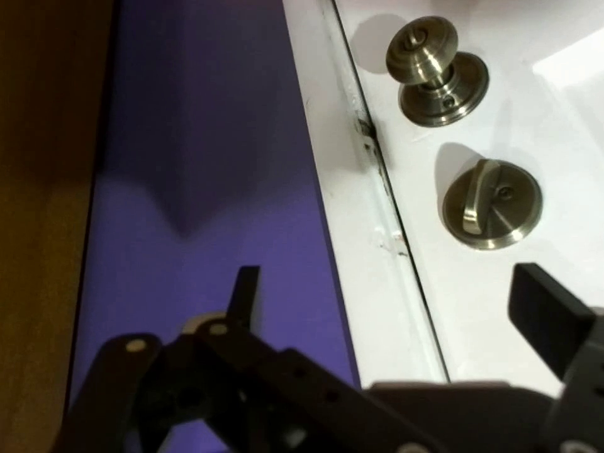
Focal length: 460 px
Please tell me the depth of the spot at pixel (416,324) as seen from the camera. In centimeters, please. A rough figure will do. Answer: 30 centimeters
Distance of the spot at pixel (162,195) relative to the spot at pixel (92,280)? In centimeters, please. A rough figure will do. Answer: 13 centimeters
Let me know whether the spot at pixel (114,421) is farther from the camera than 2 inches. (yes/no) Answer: yes
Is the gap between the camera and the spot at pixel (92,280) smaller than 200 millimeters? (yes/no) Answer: no
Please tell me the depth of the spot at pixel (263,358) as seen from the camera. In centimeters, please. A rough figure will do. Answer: 10 centimeters
